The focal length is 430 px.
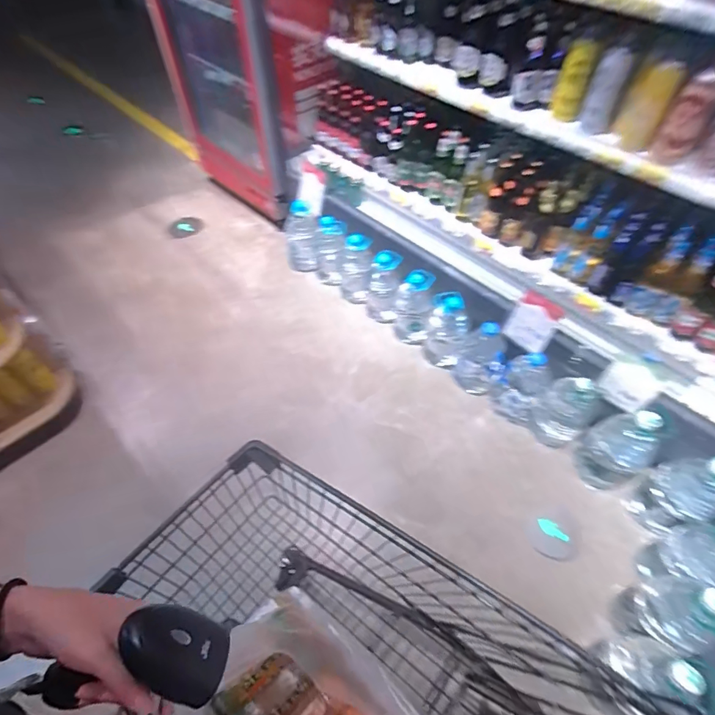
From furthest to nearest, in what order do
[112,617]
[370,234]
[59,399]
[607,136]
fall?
[370,234] → [59,399] → [607,136] → [112,617]

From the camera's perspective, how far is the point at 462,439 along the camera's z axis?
1523 millimetres

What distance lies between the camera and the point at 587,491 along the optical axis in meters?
1.42

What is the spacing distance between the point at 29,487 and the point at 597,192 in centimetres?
202.1

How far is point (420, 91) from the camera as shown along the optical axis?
4.851 feet

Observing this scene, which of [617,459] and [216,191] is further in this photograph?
[216,191]

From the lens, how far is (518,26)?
48.28 inches

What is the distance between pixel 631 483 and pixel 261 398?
1300mm

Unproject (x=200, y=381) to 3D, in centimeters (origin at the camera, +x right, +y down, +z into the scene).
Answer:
(-60.8, 9.3, 167.1)

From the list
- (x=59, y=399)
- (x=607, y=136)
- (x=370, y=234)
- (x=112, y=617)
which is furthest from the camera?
(x=370, y=234)

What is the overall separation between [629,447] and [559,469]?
245 mm

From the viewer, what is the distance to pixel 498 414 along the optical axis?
158.8 centimetres

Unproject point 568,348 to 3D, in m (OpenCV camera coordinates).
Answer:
(0.672, -0.028, 1.381)

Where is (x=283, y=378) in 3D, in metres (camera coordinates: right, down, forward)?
(-0.289, 0.083, 1.696)

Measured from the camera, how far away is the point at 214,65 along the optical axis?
182.9 cm

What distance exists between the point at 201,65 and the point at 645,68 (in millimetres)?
1713

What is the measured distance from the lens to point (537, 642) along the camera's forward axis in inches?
23.36

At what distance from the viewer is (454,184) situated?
1.58 m

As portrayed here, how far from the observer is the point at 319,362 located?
173.2 centimetres

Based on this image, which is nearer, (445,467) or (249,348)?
(445,467)

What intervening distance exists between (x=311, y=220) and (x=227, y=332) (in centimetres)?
60.0

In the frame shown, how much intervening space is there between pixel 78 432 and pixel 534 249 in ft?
5.53
